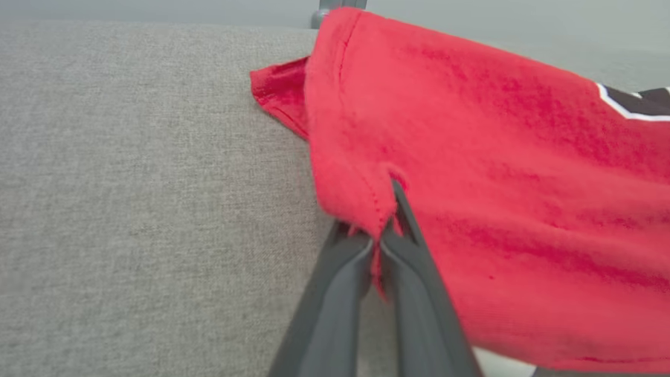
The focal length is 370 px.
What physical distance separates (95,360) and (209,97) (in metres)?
0.138

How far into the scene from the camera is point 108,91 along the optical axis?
0.205m

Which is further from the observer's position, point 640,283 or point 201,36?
point 201,36

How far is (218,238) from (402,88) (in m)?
0.108

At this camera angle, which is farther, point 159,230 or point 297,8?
point 297,8

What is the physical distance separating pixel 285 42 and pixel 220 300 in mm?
195

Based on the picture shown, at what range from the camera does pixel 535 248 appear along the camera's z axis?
138mm

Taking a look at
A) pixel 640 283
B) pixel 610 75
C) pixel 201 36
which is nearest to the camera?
pixel 640 283

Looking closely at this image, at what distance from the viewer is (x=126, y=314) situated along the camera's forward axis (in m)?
0.136

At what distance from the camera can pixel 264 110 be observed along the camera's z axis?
0.207 metres

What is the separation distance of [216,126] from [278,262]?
0.086 metres

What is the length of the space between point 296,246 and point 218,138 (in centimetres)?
7.4

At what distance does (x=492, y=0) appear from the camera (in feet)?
1.943

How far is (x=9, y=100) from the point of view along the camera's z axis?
0.193 m

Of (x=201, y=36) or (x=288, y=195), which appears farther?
(x=201, y=36)

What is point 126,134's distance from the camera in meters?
0.186

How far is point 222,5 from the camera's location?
53.3 centimetres

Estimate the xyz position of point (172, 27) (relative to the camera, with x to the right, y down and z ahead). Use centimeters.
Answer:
(-11.7, -11.6, 26.3)

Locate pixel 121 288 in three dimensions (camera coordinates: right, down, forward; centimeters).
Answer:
(-7.9, 3.7, 14.1)

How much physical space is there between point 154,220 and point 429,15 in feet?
1.936

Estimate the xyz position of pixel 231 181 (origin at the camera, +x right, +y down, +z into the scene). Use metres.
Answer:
(-0.048, -0.003, 0.176)

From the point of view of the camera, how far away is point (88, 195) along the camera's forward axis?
0.535 ft

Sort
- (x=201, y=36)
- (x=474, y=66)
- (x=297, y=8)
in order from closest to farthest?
(x=474, y=66)
(x=201, y=36)
(x=297, y=8)
